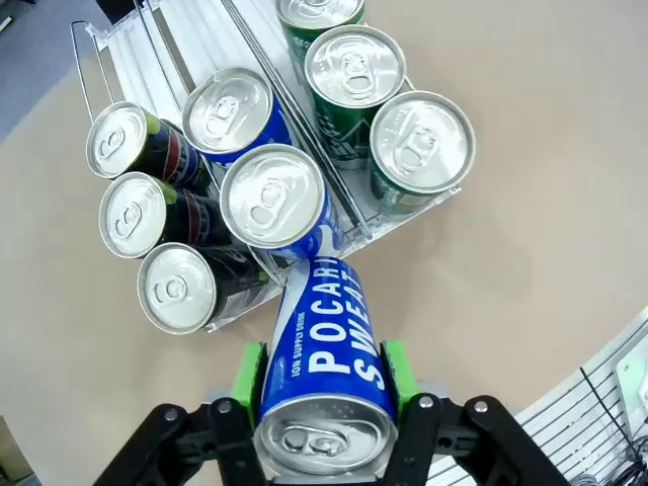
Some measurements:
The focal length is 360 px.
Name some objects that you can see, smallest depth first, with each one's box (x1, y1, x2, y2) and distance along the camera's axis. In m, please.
- green can: [370, 91, 476, 214]; 0.169 m
- green can: [305, 25, 406, 169]; 0.172 m
- black can: [137, 243, 267, 334]; 0.194 m
- black can: [99, 172, 232, 258]; 0.197 m
- black can: [86, 101, 211, 192]; 0.201 m
- clear plastic display rack: [71, 0, 461, 332]; 0.328 m

